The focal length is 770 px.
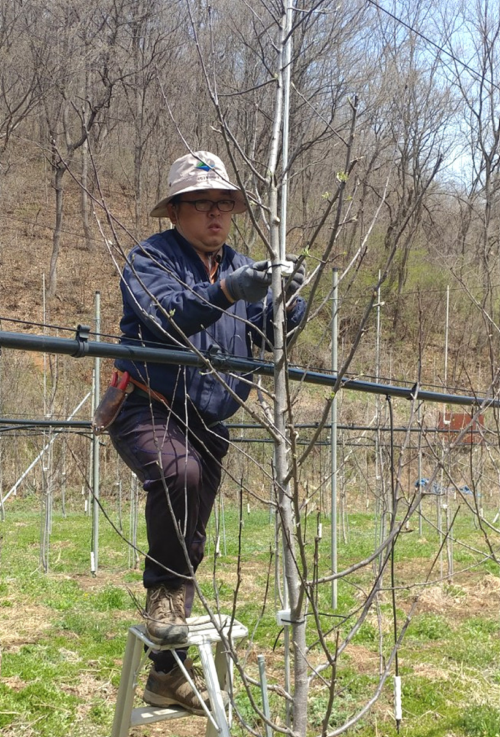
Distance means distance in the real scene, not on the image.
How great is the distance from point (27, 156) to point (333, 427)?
25855 millimetres

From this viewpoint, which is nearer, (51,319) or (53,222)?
(51,319)

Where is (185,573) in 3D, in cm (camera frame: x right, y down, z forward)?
(-22, 70, 263)

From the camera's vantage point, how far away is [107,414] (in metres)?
2.52

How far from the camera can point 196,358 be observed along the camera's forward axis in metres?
2.35

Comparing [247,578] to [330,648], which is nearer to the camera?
[330,648]

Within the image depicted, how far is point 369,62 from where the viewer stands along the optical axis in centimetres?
1948

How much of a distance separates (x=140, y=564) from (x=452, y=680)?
4255 mm

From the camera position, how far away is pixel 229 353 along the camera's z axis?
255 centimetres

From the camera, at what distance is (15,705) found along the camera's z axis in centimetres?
339

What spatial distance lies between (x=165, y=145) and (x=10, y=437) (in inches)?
473

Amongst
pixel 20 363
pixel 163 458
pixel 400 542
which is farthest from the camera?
pixel 20 363

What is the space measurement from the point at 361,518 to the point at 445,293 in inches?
456

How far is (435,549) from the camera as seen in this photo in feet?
29.2

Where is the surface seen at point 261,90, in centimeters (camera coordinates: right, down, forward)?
(22, -514, 1422)

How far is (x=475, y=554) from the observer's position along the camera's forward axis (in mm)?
8484

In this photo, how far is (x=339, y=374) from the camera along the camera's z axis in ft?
4.76

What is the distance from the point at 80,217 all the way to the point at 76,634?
822 inches

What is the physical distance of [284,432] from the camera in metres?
1.71

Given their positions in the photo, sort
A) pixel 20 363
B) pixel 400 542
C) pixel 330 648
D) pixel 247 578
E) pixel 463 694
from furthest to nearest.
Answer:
1. pixel 20 363
2. pixel 400 542
3. pixel 247 578
4. pixel 330 648
5. pixel 463 694

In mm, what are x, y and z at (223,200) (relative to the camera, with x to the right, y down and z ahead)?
(-91, -566, 2594)

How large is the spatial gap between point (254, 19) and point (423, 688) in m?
3.17

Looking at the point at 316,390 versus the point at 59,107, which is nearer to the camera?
the point at 316,390
